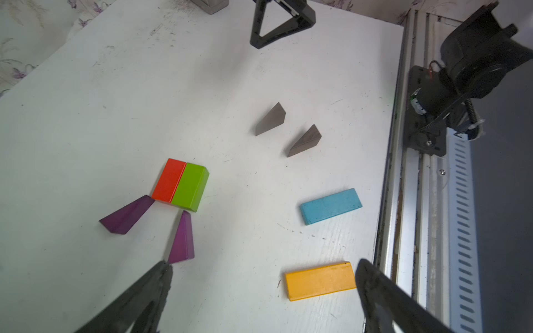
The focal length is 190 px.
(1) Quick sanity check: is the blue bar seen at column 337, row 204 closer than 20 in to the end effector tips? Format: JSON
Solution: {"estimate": true}
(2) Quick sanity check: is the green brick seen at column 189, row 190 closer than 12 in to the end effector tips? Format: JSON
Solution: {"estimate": true}
